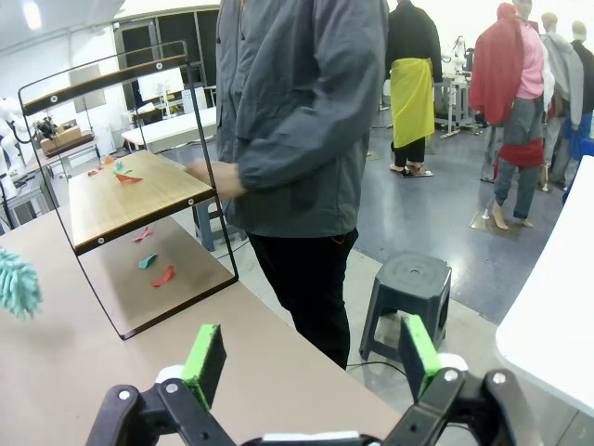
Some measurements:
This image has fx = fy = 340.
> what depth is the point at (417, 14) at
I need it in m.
around 2.2 m
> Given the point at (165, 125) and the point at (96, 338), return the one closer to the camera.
the point at (96, 338)
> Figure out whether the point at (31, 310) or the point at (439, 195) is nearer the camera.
the point at (31, 310)
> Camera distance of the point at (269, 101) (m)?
around 0.5 m
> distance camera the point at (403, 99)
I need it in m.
around 2.5 m
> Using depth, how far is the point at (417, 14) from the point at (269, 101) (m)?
around 2.4 m
